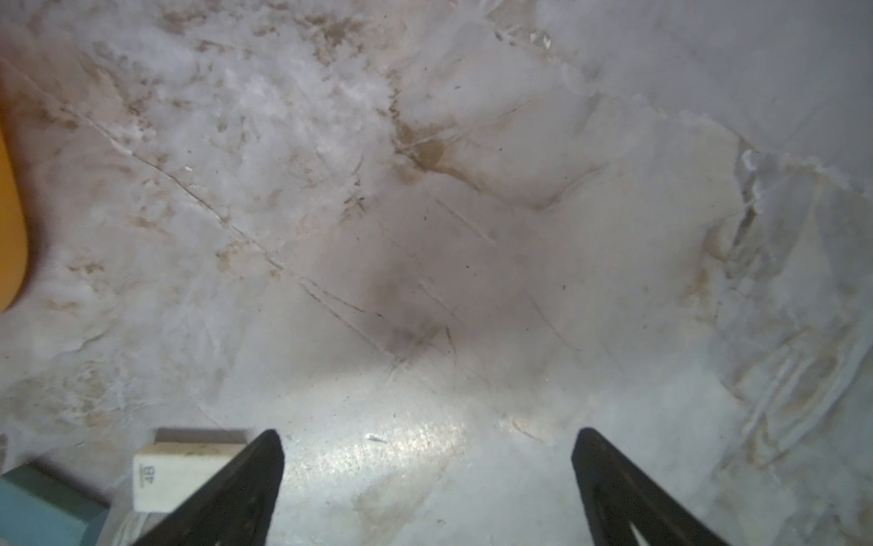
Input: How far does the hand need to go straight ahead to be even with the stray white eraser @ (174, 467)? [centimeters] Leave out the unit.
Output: 1.7
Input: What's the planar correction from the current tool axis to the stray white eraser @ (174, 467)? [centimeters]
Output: left 10.8 / down 3.8
